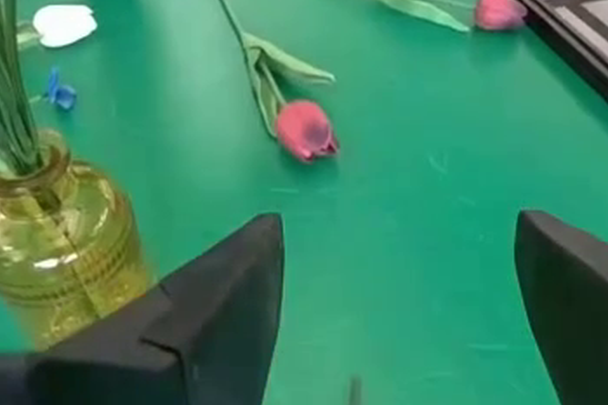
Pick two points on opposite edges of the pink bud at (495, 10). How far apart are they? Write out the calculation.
Actual span ≈ 4.6 cm
Edges: (475, 10), (525, 10)
Span in the image = 525 - 475 = 50 px
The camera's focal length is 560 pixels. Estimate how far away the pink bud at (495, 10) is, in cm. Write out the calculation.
Distance from the camera = focal length × actual span / span in the image = 560 × 4.6 / 50 = 51.5 cm
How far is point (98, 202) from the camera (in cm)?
23.1
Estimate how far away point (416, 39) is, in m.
0.491
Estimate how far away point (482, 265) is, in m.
0.330
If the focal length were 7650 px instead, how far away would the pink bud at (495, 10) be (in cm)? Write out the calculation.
Distance from the camera = focal length × actual span / span in the image = 7650 × 4.6 / 50 = 703.8 cm
